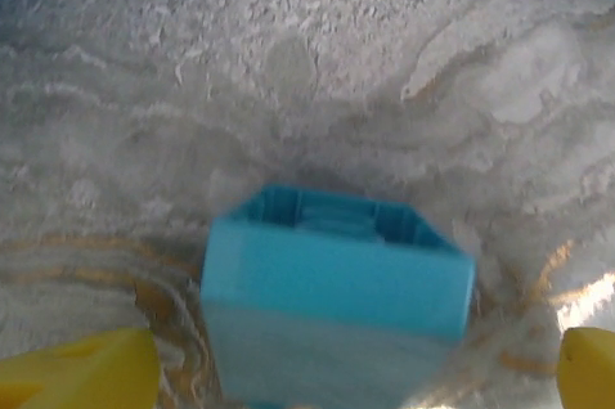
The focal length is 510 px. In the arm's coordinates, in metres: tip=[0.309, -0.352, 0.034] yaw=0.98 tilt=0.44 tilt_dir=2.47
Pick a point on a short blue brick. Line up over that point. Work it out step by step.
Short blue brick: pixel (336, 297)
Spot straight below the gripper: (356, 356)
Offset right in the image ≈ -0.003 m
Offset up in the image ≈ 0.019 m
Image right, in the arm's axes = (cos(yaw), sin(yaw)) = (cos(0.98), sin(0.98)) = (0.557, 0.830)
Image up, in the arm's axes = (-sin(yaw), cos(yaw)) = (-0.830, 0.557)
Move = offset right * image right + offset up * image up = -0.003 * (0.557, 0.830) + 0.019 * (-0.830, 0.557) = (-0.017, 0.008) m
Target = tip + move = (0.309, -0.352) + (-0.017, 0.008) = (0.292, -0.344) m
Length of the move = sqrt((-0.017)^2 + 0.008^2) = 0.019 m
Lined up before the move (within 0.02 m)? 0.019 < 0.02, so yes
